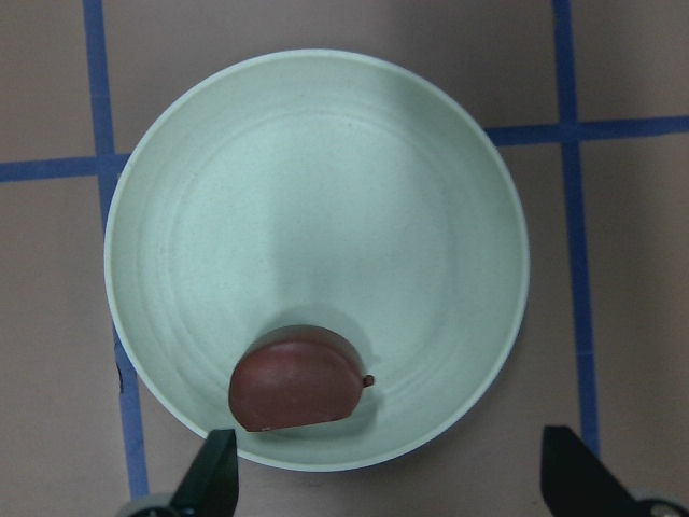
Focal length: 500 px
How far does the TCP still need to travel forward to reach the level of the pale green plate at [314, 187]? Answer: About 10.4 cm, forward only.
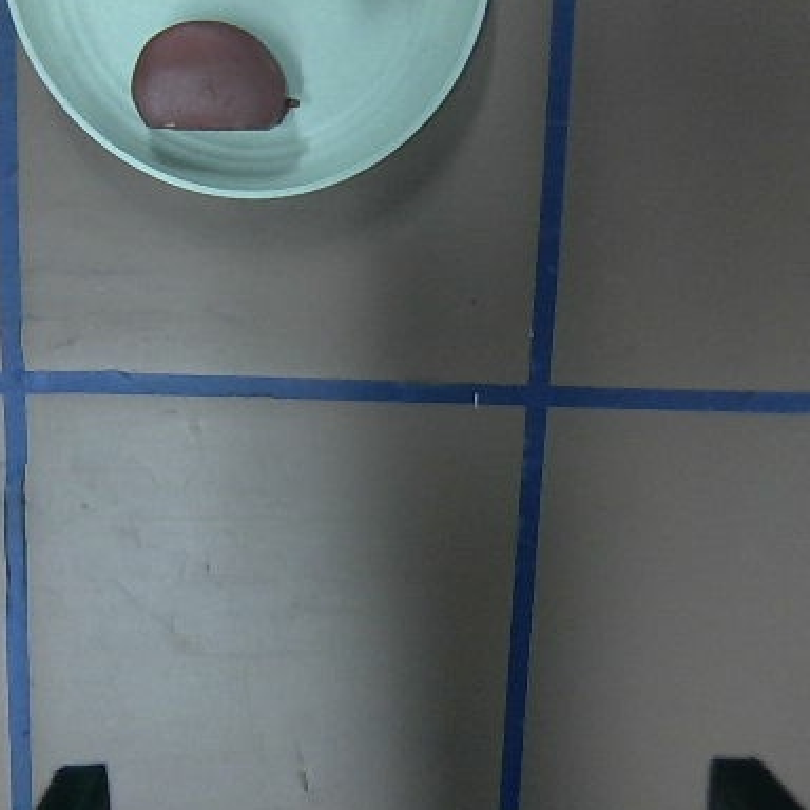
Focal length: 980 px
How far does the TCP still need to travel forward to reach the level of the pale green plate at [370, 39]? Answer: About 28.5 cm, forward only.
